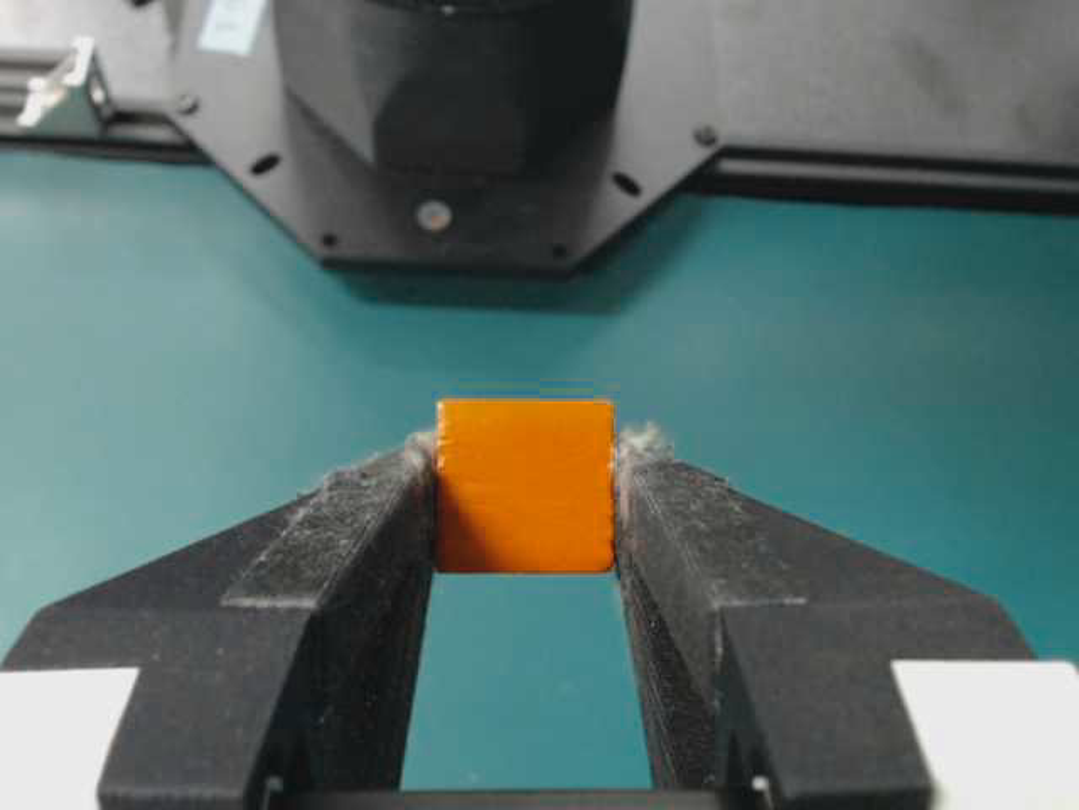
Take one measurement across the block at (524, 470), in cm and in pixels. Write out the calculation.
True span ≈ 2.5 cm
Edges: (524, 400), (524, 572)
Span in the image = 572 − 400 = 172 px
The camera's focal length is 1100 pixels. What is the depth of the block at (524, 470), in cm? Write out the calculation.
Depth = focal length × true span / span in the image = 1100 × 2.5 / 172 = 16.0 cm
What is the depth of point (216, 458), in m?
0.32
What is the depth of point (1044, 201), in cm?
38.9
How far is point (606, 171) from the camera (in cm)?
36.0
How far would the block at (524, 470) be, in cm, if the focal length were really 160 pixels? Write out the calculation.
Depth = focal length × true span / span in the image = 160 × 2.5 / 172 = 2.3 cm
